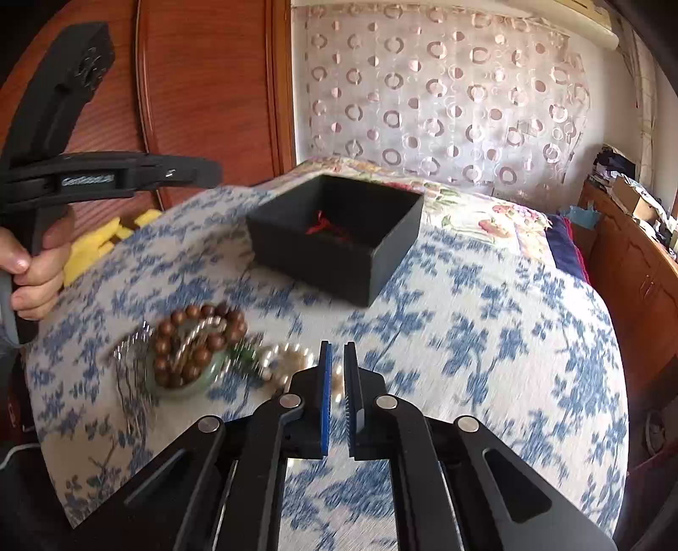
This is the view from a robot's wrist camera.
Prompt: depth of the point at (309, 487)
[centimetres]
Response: 11.1

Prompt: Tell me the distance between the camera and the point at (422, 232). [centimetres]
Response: 30.0

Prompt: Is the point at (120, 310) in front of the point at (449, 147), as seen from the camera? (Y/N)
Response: Y

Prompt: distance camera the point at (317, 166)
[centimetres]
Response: 129.0

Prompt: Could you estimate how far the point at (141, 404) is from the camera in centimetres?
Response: 13.8

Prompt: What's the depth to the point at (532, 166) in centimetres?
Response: 138.0

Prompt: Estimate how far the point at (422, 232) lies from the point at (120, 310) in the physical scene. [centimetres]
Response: 36.1

